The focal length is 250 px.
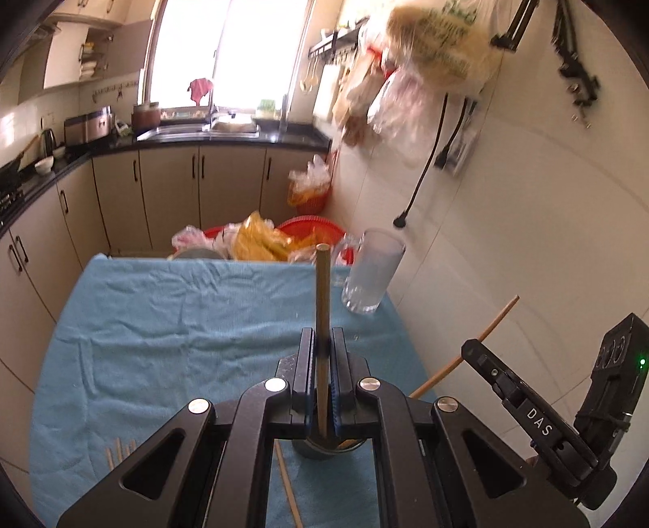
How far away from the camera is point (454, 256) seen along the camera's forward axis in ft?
1.60

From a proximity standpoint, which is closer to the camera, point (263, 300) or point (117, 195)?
point (263, 300)

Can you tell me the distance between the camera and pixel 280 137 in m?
1.26

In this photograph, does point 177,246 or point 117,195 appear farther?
point 117,195

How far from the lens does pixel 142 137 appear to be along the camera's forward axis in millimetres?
1032

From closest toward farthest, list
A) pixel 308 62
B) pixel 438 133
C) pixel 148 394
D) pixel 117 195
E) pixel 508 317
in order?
pixel 148 394 < pixel 508 317 < pixel 438 133 < pixel 117 195 < pixel 308 62

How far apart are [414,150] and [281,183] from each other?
94.5 cm

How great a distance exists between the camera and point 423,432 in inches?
2.42

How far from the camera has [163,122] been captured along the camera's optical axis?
4.157 ft

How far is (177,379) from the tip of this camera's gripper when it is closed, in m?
0.30

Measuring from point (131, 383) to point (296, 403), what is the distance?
353 millimetres

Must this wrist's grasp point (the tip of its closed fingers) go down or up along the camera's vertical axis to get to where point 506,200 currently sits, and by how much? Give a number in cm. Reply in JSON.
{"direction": "up", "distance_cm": 16.1}

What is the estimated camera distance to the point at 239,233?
778mm

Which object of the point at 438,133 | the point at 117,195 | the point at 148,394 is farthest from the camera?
the point at 117,195

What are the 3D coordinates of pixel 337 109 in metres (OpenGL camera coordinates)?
(0.063, 0.670, -0.882)

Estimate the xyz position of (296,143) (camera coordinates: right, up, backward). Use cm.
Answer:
(-13.7, 67.6, -120.4)

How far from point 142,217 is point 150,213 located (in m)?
0.07

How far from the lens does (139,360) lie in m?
0.29

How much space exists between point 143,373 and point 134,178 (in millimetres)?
1298

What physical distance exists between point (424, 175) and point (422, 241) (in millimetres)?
168

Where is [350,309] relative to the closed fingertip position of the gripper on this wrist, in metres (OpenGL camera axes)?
(0.056, -0.041, -0.358)

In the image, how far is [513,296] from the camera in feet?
1.12

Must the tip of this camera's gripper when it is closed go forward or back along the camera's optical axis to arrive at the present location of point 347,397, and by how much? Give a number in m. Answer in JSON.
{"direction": "back", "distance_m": 0.055}

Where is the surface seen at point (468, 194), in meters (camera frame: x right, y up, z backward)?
(0.304, 0.159, -0.440)

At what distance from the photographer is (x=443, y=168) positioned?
0.49 metres

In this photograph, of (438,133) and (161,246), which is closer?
(438,133)

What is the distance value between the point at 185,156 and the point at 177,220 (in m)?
0.41
